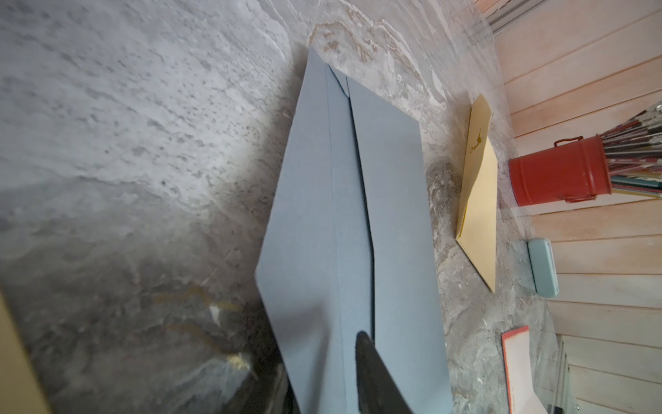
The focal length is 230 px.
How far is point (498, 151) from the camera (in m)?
0.399
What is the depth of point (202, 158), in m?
0.086
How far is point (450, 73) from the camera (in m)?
0.287
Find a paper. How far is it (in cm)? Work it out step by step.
Position in the image: (477, 216)
Edges: (475, 267), (478, 97)
Apparent span = √((478 − 475)² + (267 − 97)²) = 170 px
Real span ≈ 21.2 cm
Depth = focal length × real span / apparent span = 230 × 21.2 / 170 = 28.7 cm
